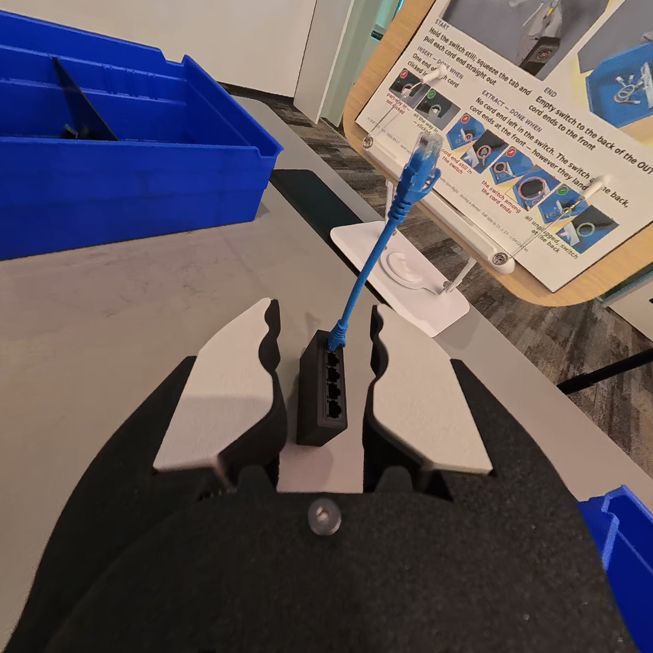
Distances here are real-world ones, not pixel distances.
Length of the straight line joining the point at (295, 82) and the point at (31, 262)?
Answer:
distance from the point at (295, 82) to the point at (31, 262) is roughly 145.2 inches
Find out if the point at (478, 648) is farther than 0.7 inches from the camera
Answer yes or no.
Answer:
yes
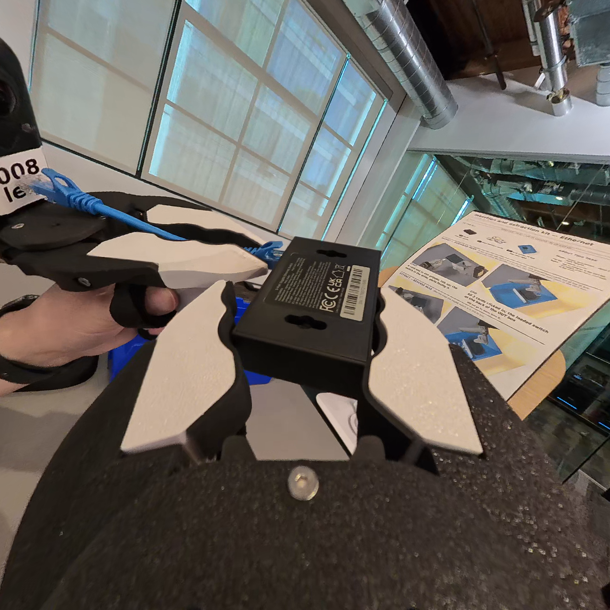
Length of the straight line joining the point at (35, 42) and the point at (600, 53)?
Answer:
distance from the point at (35, 42) to the point at (600, 53) is roughly 147.0 inches
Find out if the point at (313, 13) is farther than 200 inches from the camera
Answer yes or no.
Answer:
no
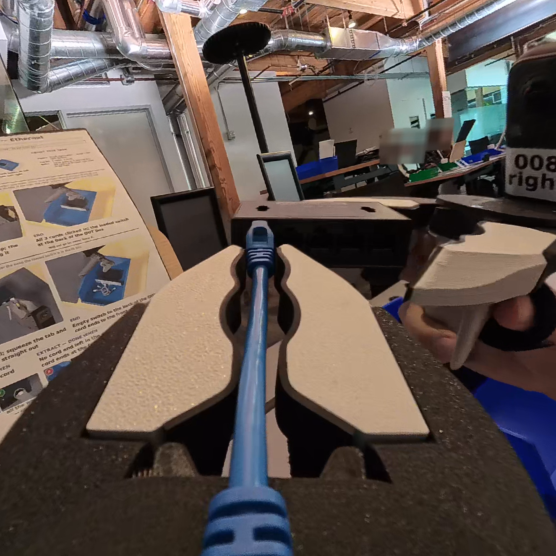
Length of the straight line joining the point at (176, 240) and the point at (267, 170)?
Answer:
distance from the point at (176, 240) to the point at (267, 170) is roughly 13.2 inches
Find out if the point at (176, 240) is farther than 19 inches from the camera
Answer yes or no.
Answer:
yes
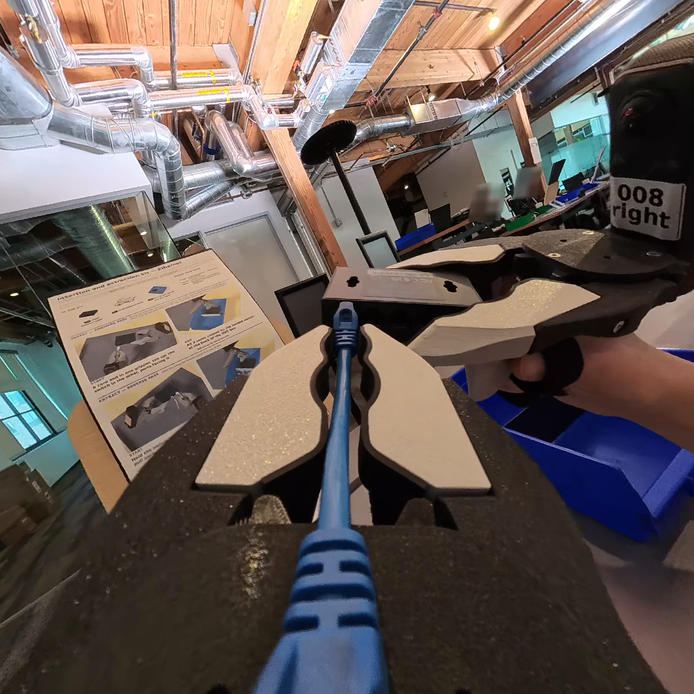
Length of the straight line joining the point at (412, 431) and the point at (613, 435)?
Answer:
distance from the point at (412, 431) to the point at (613, 435) is roughly 18.6 inches
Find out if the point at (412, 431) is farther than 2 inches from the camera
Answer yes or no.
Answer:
yes
